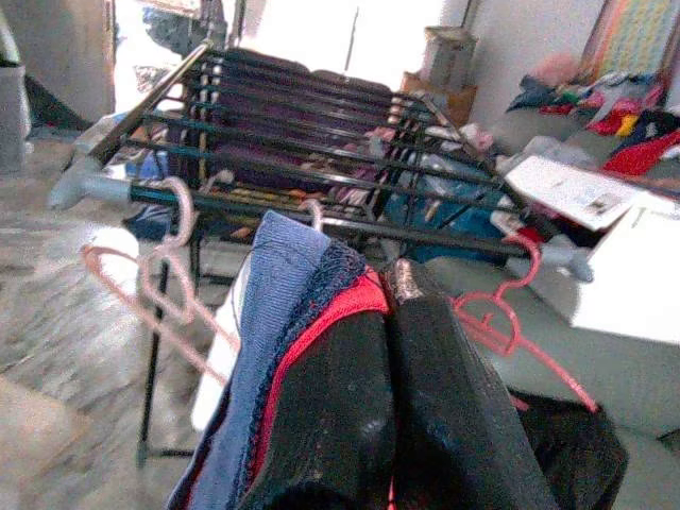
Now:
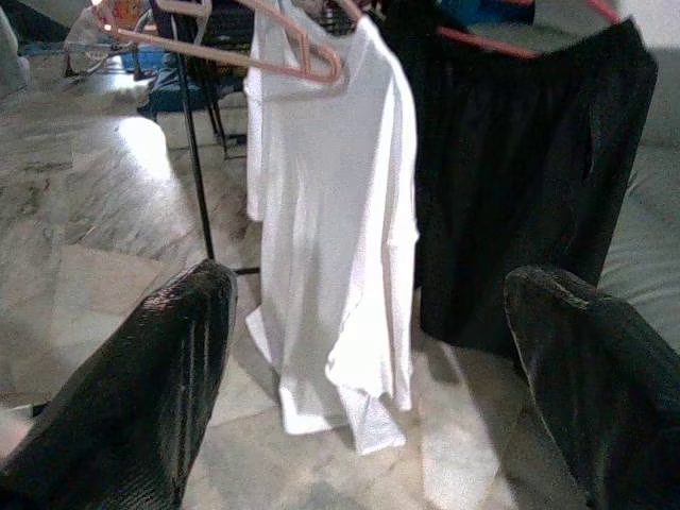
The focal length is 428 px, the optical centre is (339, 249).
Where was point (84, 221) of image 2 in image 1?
[21, 346]
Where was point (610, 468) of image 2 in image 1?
on the gripper
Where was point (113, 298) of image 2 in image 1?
[16, 460]
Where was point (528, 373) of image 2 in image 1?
on the gripper
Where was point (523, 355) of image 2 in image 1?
on the gripper
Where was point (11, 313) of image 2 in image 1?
out of view
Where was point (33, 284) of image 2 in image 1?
out of view
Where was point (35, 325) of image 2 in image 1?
out of view
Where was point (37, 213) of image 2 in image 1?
out of view
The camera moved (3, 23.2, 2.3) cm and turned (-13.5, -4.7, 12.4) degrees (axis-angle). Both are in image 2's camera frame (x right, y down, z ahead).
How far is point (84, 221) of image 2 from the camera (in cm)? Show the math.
Same point in image 1: (21, 346)
Lens distortion: small
With the camera's turn undone = (21, 346) rotated by (13.5, 4.7, -12.4) degrees = (98, 298)
Shift in y = 298 - 221 = 77 px
Pixels from centre = 298 - 249 = 49 px
Depth = (focal length · move down - pixels from centre · move ahead) / shift = (428 · 23.2 - 49 · 2.3) / 77 = (9929.6 - 112.7) / 77 = 9816.9 / 77 = 127.5 cm
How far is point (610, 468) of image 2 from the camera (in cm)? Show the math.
Same point in image 1: it moves with the camera, so can't triangulate
Depth by eye ≈ 6.7 cm
